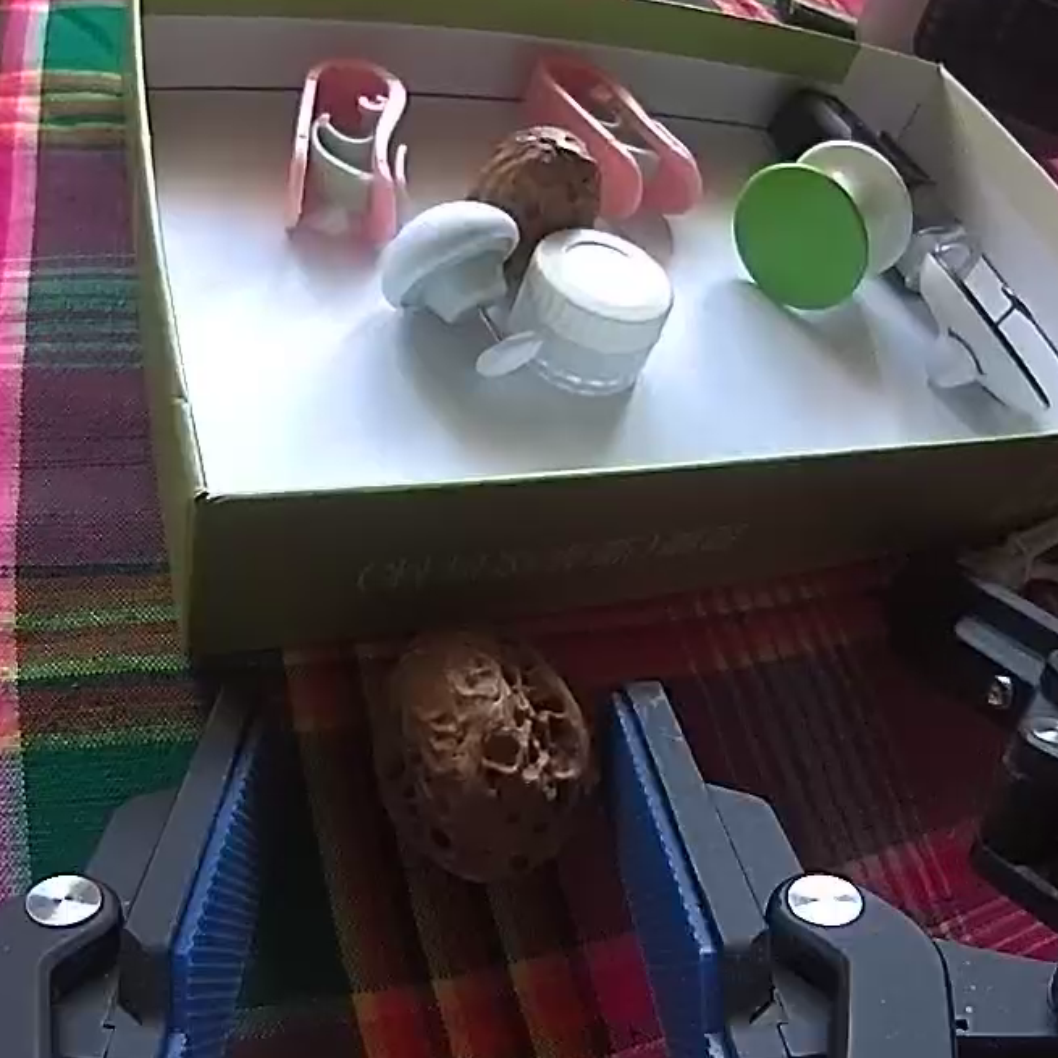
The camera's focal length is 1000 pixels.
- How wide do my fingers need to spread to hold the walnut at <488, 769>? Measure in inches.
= 1
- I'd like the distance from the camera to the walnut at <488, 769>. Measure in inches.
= 4
